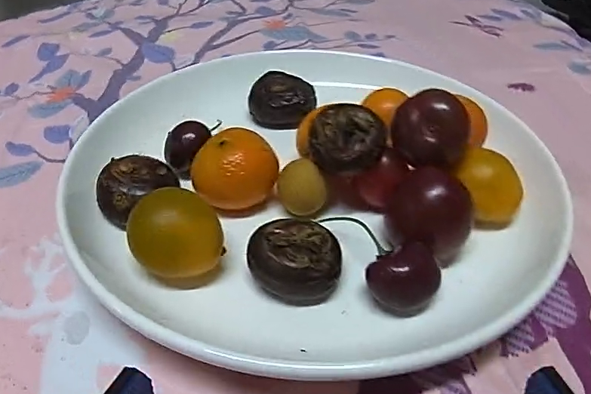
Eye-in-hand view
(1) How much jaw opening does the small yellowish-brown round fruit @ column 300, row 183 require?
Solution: 0.023 m.
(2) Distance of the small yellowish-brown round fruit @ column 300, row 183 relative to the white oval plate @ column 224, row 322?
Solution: 0.075 m.
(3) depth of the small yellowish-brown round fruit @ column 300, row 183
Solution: 0.214 m.
